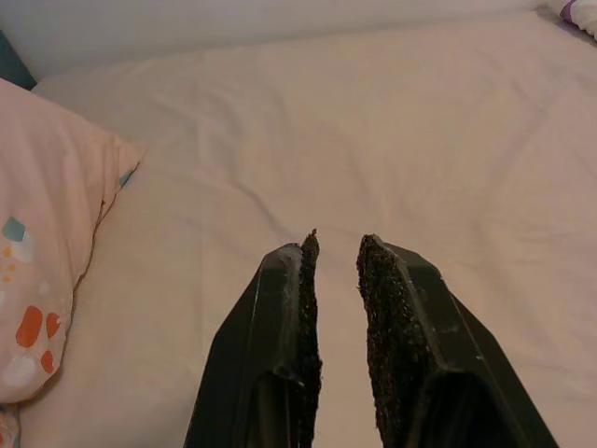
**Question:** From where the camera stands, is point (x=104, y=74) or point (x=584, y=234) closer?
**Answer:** point (x=584, y=234)

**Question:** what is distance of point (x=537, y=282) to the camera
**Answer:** 38.9 centimeters

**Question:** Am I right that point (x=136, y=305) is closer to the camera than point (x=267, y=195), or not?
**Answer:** yep

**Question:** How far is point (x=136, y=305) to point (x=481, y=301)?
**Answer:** 37.1 centimeters

